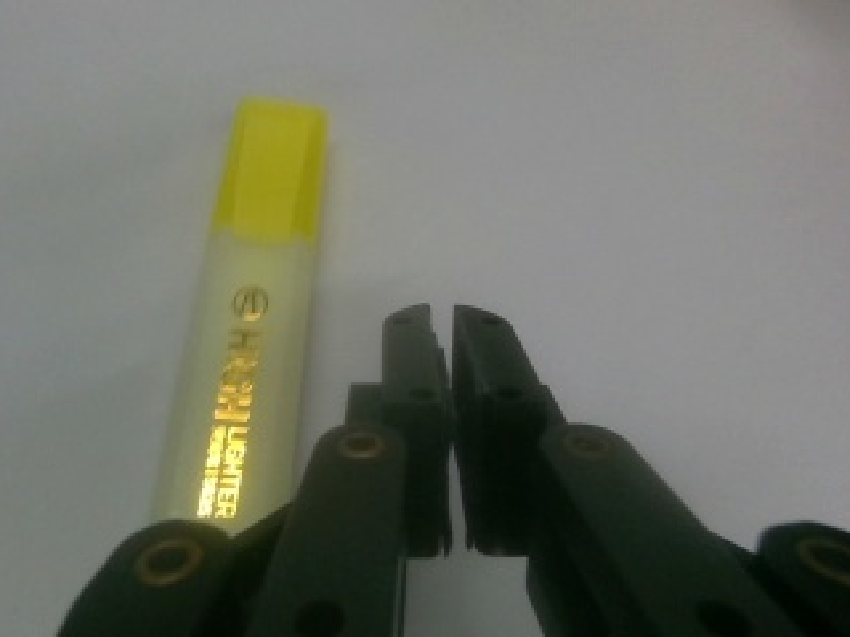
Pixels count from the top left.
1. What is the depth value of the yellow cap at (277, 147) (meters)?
0.144 m
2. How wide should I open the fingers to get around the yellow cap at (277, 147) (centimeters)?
2.3 cm
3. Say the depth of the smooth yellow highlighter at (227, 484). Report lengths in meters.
0.116 m
